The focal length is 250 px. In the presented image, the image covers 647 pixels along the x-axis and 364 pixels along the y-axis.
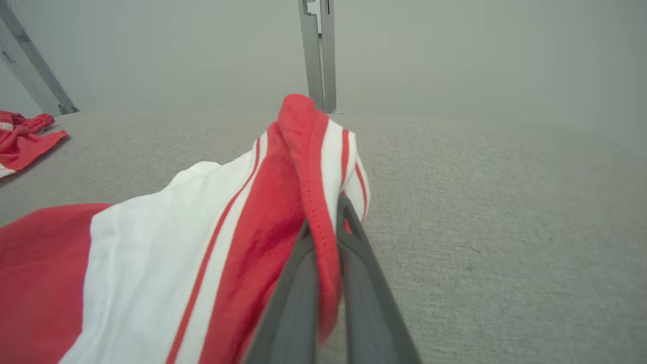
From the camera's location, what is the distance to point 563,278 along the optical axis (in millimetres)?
163

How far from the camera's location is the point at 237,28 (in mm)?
604

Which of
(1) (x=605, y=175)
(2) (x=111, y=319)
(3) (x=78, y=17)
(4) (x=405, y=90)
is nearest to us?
(2) (x=111, y=319)

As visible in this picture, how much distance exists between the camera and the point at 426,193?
0.231 m

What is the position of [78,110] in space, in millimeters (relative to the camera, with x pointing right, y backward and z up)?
(-936, -913, 267)

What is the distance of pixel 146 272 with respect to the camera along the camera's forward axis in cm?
17.2

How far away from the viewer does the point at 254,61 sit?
25.50 inches

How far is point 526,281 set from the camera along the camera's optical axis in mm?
163

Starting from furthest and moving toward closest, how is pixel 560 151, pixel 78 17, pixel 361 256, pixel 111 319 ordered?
pixel 78 17 > pixel 560 151 > pixel 111 319 > pixel 361 256

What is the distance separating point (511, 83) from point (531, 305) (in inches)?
22.46

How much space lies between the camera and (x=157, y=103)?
2.642 ft

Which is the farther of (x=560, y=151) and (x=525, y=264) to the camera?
(x=560, y=151)

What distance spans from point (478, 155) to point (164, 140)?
397mm

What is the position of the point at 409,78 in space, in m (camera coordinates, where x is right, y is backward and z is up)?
(0.202, -0.590, 0.242)

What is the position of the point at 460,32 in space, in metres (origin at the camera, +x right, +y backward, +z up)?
(0.283, -0.509, 0.308)

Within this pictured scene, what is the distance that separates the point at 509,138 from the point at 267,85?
58.0 cm

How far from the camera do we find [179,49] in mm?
672

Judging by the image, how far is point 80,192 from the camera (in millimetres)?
264

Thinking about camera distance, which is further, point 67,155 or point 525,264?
point 67,155

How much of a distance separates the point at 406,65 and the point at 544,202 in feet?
1.500

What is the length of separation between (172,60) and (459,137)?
77.1cm

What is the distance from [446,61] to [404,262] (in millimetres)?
537
